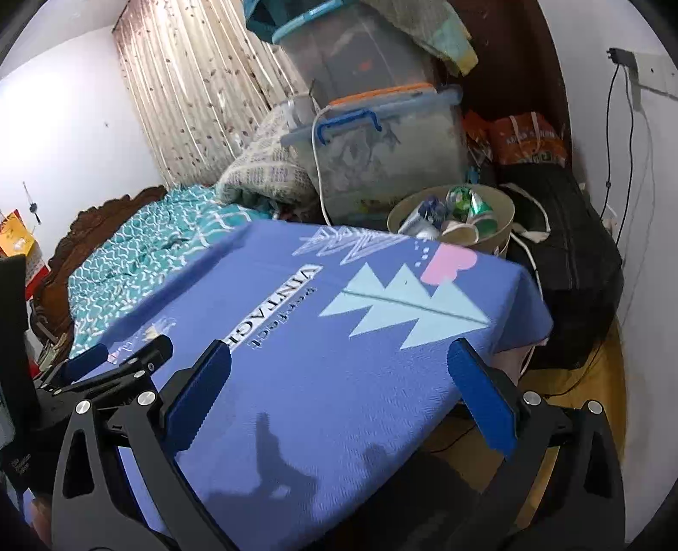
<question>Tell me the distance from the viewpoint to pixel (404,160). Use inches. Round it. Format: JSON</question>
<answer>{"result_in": 21}</answer>
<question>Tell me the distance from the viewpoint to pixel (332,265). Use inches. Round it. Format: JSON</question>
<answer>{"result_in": 14}</answer>
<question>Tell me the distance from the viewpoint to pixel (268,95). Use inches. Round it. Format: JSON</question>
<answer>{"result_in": 47}</answer>
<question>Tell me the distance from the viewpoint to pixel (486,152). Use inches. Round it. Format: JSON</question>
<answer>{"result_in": 38}</answer>
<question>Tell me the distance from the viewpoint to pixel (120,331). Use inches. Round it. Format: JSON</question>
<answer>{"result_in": 18}</answer>
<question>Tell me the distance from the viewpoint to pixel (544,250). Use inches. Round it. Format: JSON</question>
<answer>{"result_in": 20}</answer>
